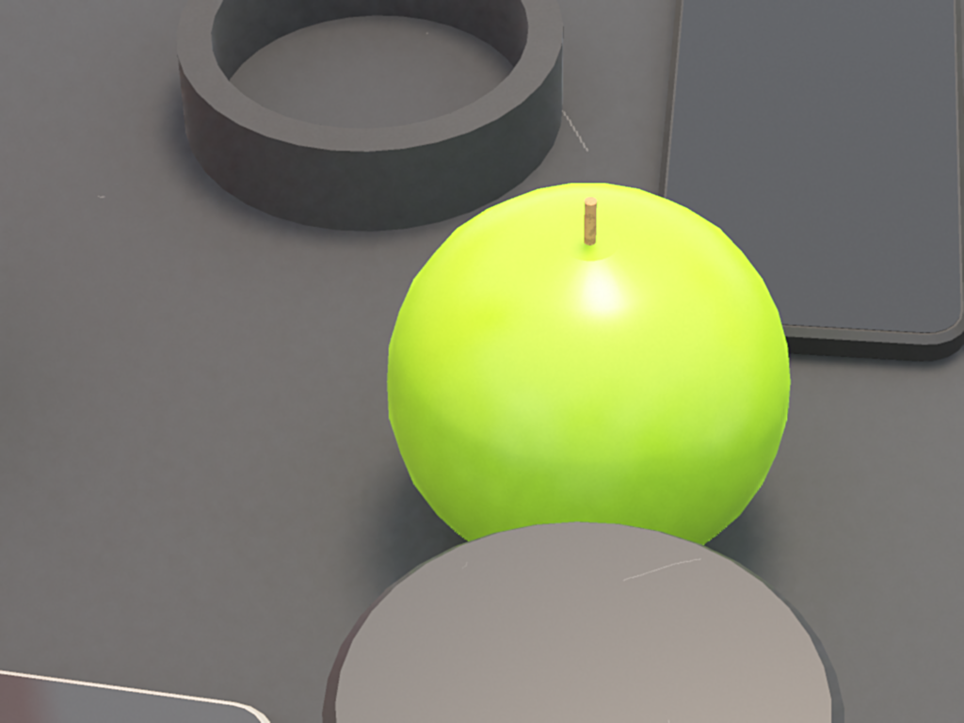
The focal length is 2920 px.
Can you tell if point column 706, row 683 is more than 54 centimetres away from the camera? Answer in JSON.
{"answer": false}
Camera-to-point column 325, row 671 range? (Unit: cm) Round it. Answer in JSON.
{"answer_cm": 58}
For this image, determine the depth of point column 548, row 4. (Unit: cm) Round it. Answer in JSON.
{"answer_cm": 70}
